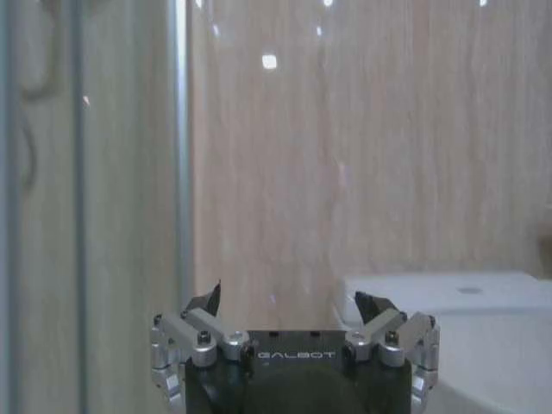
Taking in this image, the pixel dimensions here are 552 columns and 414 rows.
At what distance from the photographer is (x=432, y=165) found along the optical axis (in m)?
0.737

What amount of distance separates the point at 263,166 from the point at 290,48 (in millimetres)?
253

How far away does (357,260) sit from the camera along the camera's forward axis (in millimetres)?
733

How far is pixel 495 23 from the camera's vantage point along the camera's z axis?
74.6 cm

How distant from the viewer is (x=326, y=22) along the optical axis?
755 mm

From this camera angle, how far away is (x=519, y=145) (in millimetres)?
734

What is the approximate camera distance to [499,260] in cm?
72.7

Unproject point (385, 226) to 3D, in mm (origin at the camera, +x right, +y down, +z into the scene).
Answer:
(282, 27, 735)

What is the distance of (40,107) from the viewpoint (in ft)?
2.409

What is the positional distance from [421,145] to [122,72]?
2.675ft

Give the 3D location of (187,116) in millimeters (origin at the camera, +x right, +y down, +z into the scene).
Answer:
(-239, -191, 739)

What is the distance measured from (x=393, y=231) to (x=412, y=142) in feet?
0.606

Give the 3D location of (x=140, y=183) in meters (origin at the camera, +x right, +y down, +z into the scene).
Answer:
(-0.369, -0.059, 0.748)

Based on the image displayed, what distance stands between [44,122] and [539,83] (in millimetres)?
1316

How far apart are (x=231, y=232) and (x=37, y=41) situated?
0.627m

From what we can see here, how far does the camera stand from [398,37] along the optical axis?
74.9 centimetres

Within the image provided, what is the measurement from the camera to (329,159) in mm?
739

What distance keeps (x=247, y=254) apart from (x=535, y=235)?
0.757 meters
